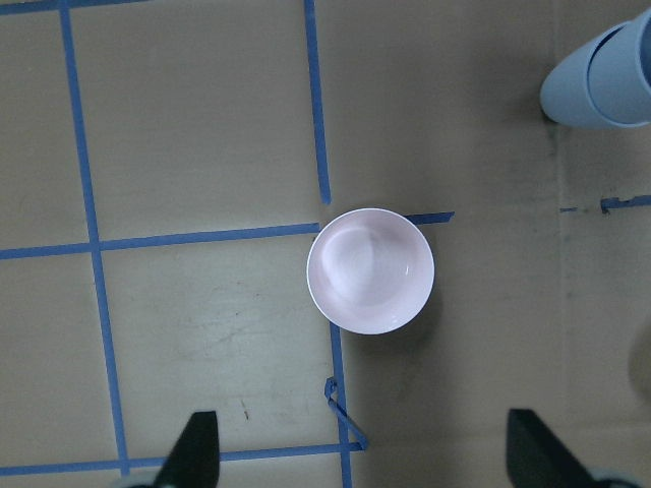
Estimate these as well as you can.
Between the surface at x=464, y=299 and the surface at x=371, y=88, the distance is 234 millimeters.
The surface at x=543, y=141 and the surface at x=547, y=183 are 42 millimeters apart.
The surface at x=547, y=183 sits 474 millimeters from the camera.
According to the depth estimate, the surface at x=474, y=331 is 492 millimeters from the camera.
